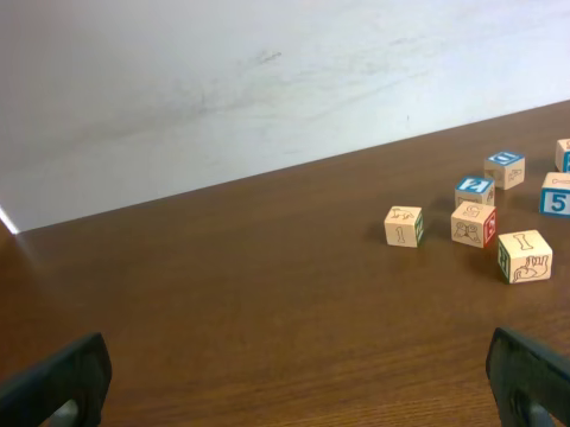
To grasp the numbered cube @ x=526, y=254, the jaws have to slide right.
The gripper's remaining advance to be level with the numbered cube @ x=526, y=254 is 18.4 centimetres.
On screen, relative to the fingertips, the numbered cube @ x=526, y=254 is higher.
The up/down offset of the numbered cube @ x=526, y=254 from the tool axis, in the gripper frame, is 8.7 centimetres down.
